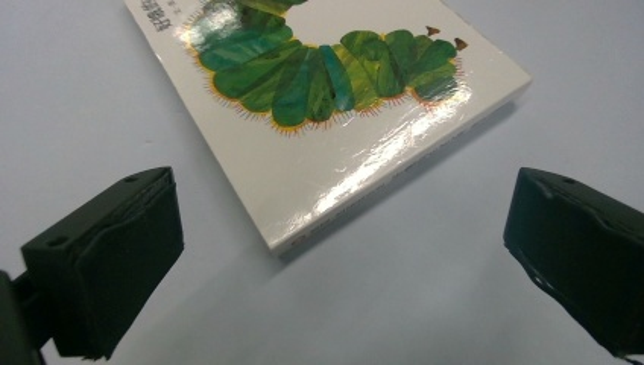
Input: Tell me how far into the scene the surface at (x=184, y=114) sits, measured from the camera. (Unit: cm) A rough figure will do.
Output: Looks like 15 cm.
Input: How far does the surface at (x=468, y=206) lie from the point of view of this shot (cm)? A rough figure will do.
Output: 13 cm, roughly.
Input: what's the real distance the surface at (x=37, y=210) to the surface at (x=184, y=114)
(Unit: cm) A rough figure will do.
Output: About 7 cm apart.
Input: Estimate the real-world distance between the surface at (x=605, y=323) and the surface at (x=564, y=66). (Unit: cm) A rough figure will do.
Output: roughly 14 cm
